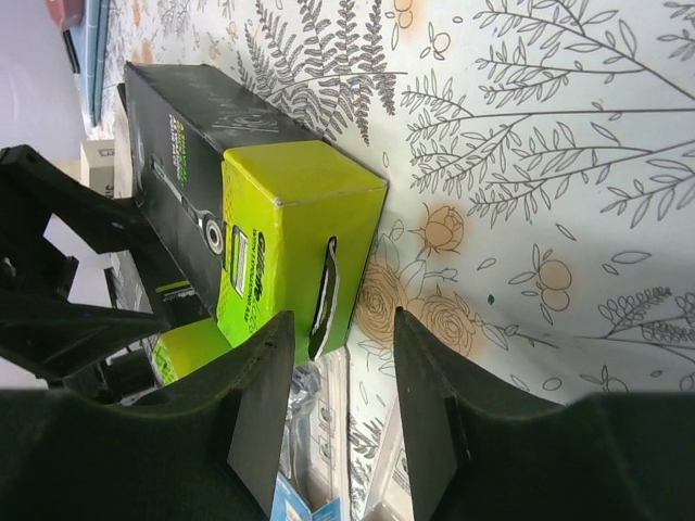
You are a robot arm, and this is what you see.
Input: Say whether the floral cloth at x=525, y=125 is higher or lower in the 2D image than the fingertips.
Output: The floral cloth at x=525, y=125 is higher in the 2D image.
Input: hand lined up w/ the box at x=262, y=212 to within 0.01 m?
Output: no
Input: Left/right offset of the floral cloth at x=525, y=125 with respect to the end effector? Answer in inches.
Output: I'd say 2.1 in right.
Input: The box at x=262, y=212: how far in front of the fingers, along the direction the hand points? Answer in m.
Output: 0.035 m more.
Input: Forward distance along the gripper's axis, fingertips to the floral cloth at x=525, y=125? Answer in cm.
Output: About 3.3 cm along the axis.
